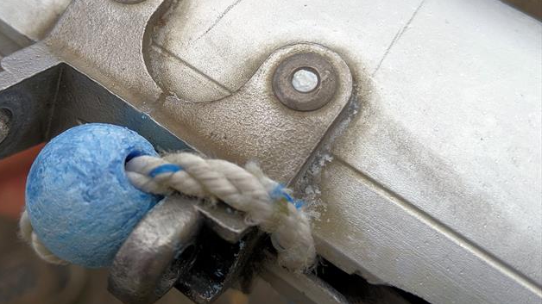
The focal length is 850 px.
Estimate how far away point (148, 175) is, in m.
0.112
